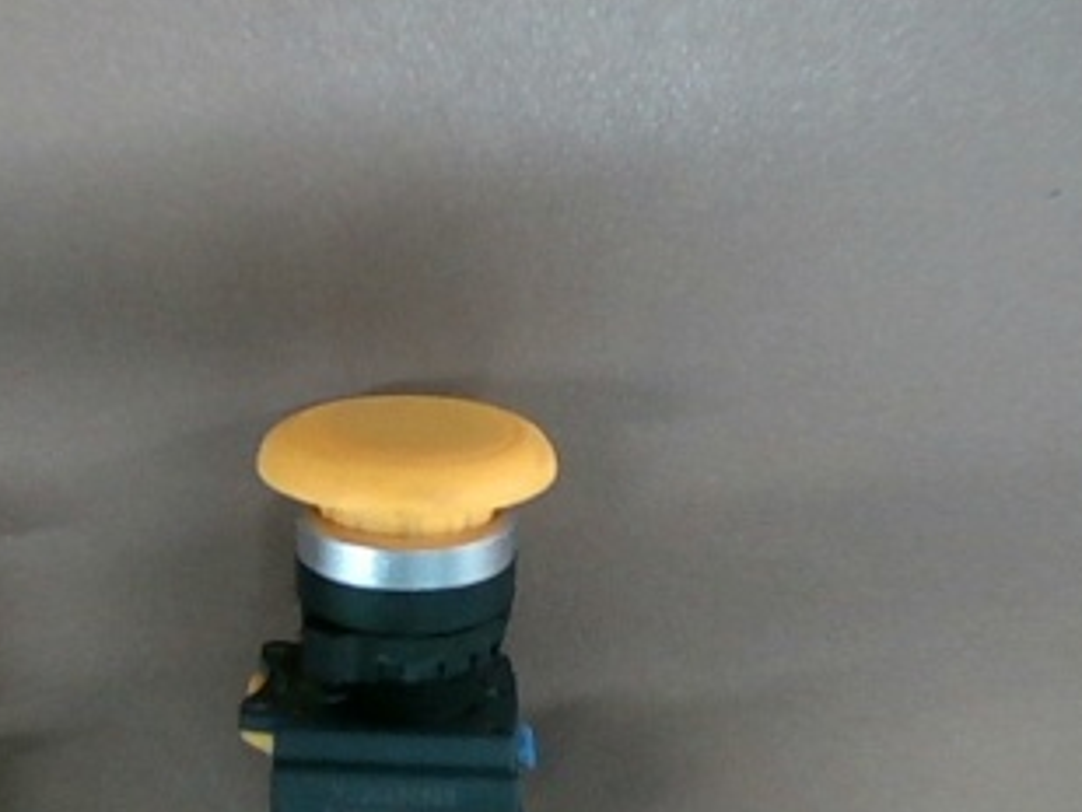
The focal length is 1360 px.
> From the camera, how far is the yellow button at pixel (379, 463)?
Estimated at 6.9 inches.
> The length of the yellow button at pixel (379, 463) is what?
About 1.5 inches, I think.
